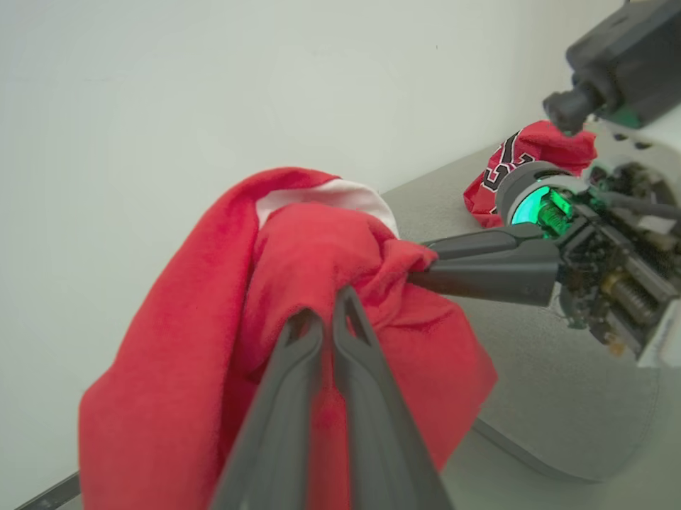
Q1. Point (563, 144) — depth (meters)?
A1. 0.412

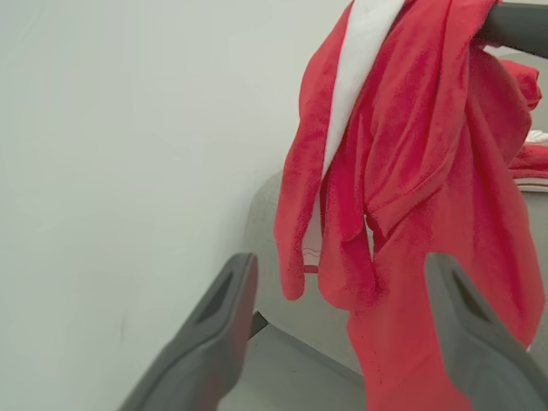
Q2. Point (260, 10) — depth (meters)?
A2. 0.589

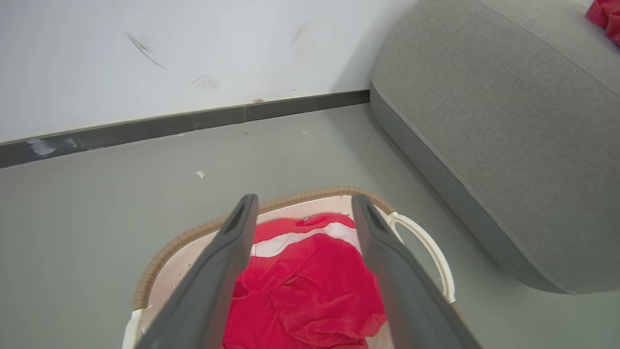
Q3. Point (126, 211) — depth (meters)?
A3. 0.340

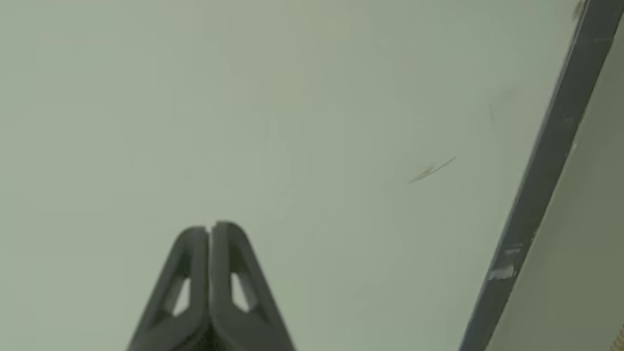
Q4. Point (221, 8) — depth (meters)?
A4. 0.493

